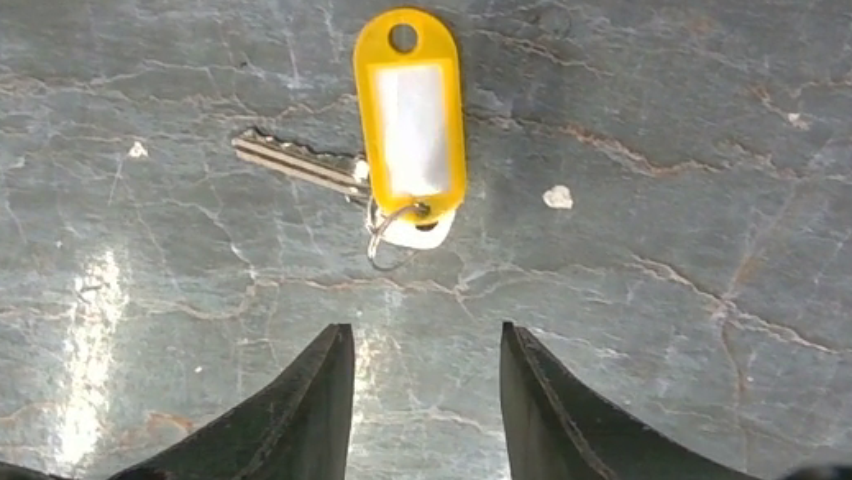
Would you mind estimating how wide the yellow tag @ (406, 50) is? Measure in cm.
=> 2.2 centimetres.
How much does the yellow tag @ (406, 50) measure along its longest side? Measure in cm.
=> 4.9 centimetres.
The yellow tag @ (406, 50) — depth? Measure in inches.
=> 5.9 inches.
